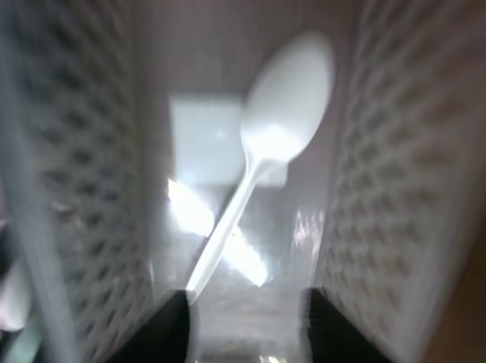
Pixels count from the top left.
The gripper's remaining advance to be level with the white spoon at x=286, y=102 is 10.2 cm.
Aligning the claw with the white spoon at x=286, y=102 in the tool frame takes 2.1 cm to the right and 3.9 cm up.
